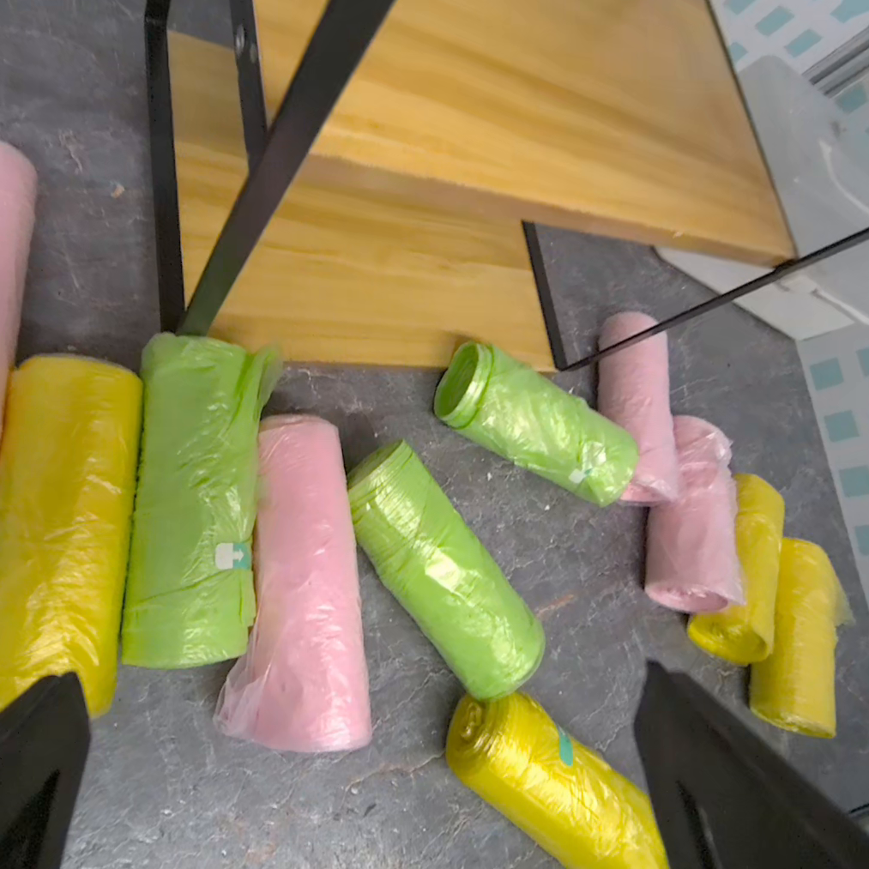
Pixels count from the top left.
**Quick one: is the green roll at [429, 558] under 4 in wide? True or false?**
true

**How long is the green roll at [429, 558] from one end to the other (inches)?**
5.2 in

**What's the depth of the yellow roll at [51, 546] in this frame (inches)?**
8.6 in

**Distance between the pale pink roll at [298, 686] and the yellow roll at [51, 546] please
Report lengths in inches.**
4.5 in

